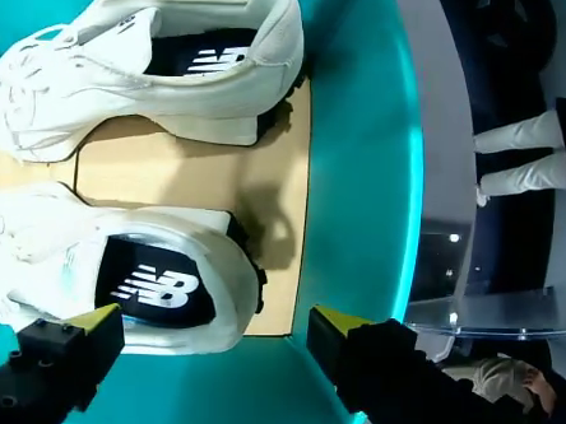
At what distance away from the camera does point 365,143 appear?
157mm

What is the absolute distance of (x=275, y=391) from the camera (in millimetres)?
158

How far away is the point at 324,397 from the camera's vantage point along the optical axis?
0.500 ft

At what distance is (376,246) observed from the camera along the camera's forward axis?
13.9 cm

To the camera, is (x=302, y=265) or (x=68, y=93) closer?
(x=68, y=93)

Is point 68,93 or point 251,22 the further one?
point 251,22

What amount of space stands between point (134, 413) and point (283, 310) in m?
0.162

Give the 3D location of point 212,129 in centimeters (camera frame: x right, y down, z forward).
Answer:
(-5.3, -6.4, 19.6)

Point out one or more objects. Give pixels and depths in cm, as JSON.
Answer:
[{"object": "teal shoebox", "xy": [370, 163], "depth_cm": 15.1}, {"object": "brown cardboard liner", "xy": [185, 163], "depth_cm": 21.5}]

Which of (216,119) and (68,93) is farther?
(216,119)

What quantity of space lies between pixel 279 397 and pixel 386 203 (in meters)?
0.140

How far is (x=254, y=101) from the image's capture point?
15.7 cm

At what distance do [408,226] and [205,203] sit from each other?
0.163 metres

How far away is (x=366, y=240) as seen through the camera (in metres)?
0.150

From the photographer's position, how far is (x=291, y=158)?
0.240 m

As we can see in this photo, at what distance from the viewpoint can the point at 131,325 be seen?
138 millimetres

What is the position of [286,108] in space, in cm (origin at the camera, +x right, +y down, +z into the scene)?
(0.6, -9.5, 23.7)

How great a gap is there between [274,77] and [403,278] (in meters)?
0.125
